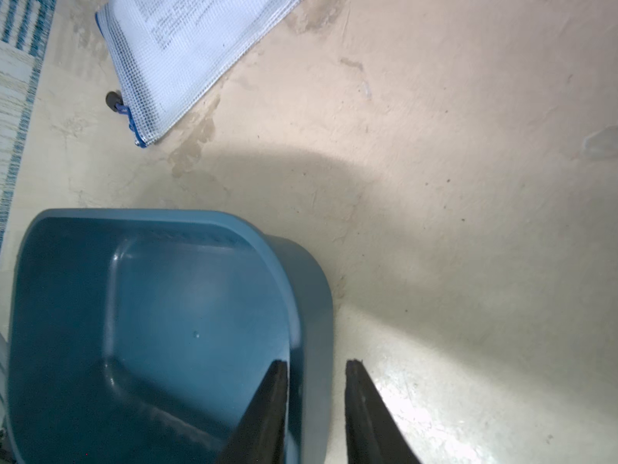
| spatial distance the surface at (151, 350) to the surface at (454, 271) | 0.227 m. |
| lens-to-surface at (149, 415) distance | 0.201 m. |
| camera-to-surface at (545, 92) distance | 0.117 m. |
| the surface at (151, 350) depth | 0.212 m. |
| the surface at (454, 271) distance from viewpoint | 0.129 m. |
